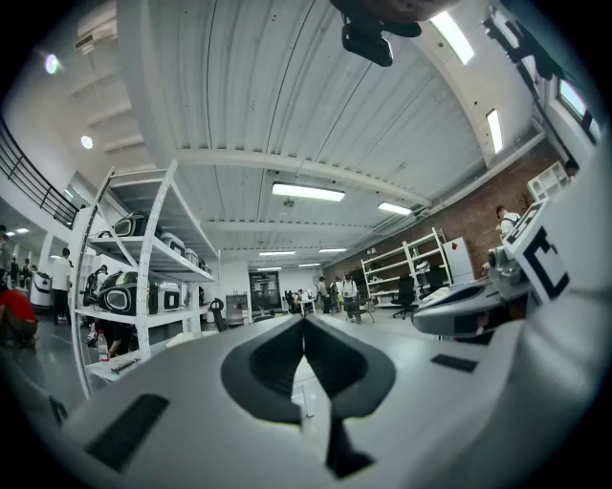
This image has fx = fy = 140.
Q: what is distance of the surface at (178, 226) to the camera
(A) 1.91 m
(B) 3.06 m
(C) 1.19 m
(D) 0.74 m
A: (C) 1.19 m
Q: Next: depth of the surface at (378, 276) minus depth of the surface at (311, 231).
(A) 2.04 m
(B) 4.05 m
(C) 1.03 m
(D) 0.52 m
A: (C) 1.03 m
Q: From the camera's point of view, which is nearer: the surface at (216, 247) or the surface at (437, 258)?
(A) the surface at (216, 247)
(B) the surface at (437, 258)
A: (B) the surface at (437, 258)
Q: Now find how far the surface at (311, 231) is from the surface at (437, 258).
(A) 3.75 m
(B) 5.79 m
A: (A) 3.75 m
